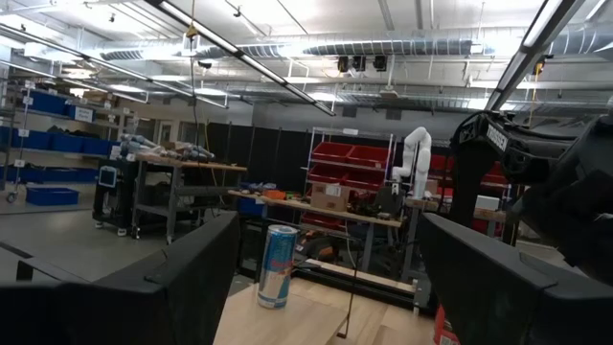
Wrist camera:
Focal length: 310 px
Reaching the can means the fingers travel 63 millimetres to the left, 268 millimetres down and 350 millimetres forward.
